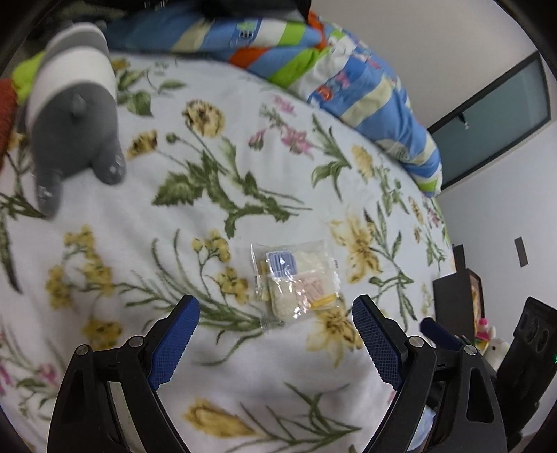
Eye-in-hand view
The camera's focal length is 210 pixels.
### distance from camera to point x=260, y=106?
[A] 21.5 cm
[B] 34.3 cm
B

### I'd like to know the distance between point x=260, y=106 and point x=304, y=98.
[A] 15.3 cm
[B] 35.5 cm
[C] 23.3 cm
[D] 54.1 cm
A

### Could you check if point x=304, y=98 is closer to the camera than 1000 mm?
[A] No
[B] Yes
B

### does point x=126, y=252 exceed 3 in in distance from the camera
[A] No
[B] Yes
B

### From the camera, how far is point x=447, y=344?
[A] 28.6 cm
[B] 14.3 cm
B

